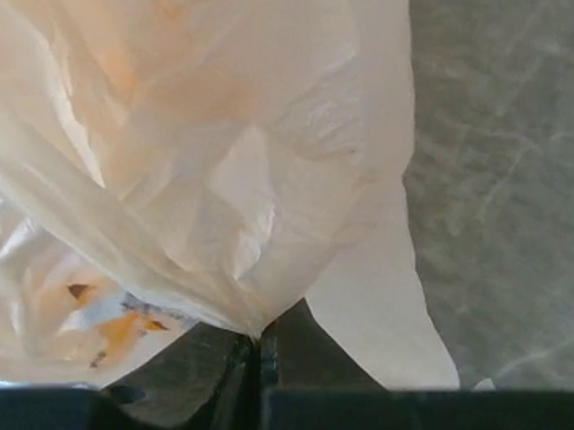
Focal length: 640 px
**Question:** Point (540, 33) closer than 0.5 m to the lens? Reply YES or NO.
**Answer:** YES

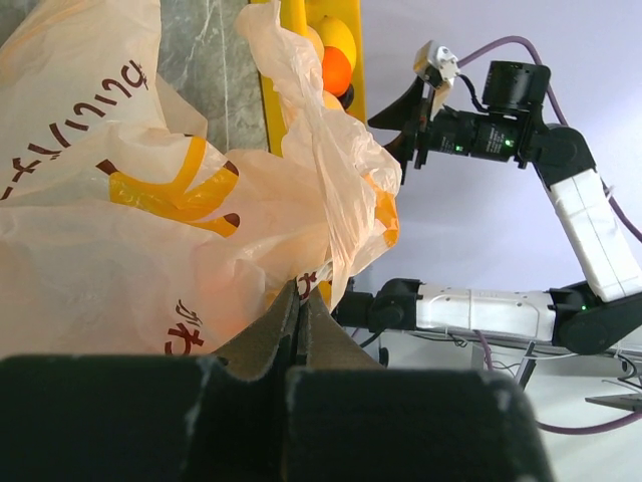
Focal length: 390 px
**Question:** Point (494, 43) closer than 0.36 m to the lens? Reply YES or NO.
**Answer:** NO

